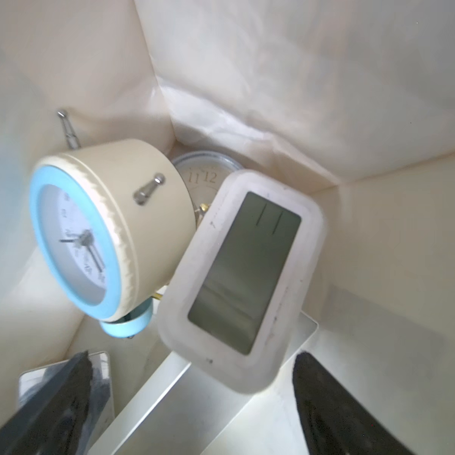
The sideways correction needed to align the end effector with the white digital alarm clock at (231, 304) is 16 millimeters right.
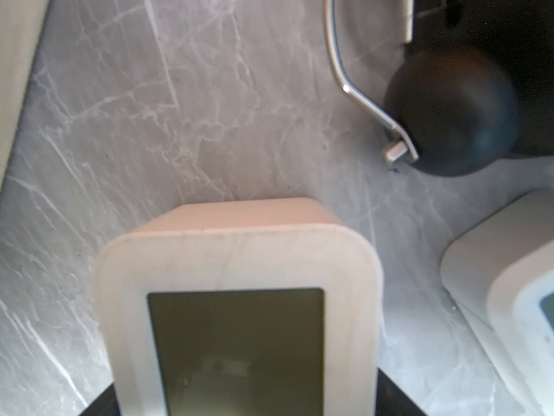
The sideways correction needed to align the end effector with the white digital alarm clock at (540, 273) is 86 millimeters right.
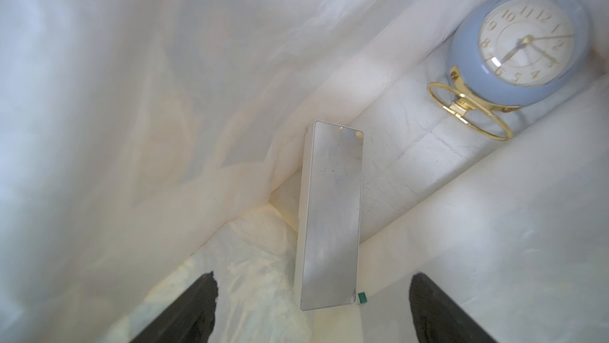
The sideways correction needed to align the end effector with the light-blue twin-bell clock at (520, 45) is 159 millimeters right.
